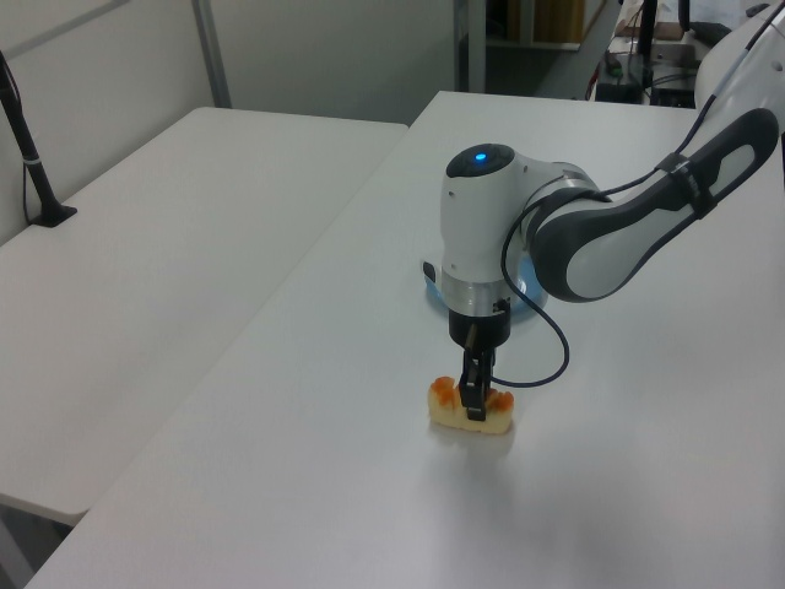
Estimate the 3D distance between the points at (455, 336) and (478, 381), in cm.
7.9
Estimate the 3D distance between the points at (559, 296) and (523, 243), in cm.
9.5
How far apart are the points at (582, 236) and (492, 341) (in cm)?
20.5
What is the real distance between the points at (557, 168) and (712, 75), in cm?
16.7
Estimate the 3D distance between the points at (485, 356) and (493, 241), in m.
0.17
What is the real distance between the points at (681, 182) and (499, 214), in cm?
17.2
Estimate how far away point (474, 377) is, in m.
0.87
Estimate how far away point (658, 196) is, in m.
0.69
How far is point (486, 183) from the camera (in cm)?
73.5
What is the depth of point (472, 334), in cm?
85.0
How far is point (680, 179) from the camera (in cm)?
68.4
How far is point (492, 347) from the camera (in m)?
0.86
